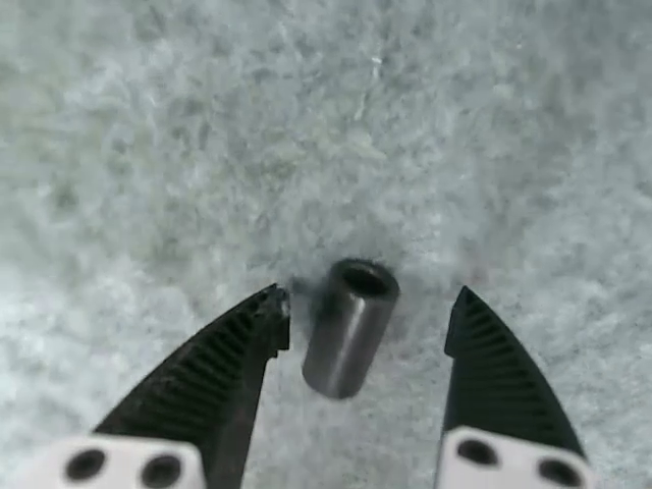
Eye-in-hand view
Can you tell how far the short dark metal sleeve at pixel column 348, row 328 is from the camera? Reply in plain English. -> The distance between the lens and the short dark metal sleeve at pixel column 348, row 328 is 4.4 in.
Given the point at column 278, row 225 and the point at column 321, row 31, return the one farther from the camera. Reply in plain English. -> In terms of distance to the camera, between the point at column 278, row 225 and the point at column 321, row 31 the larger belongs to the point at column 278, row 225.
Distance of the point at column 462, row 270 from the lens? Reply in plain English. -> The distance from the camera to the point at column 462, row 270 is 4.8 in.
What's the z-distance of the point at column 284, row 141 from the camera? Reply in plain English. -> From where the picture was taken, the point at column 284, row 141 is about 4.0 in away.
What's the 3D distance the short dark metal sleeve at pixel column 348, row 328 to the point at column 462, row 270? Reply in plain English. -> The vector from the short dark metal sleeve at pixel column 348, row 328 to the point at column 462, row 270 has a length of 1.3 in.
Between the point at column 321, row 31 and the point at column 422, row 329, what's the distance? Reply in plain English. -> Measured point to point, the point at column 321, row 31 and the point at column 422, row 329 are 3.3 in apart.
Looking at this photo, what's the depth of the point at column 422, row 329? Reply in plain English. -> The depth of the point at column 422, row 329 is 5.2 in.
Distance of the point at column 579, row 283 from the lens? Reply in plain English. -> The photo places the point at column 579, row 283 at a depth of 4.8 in.
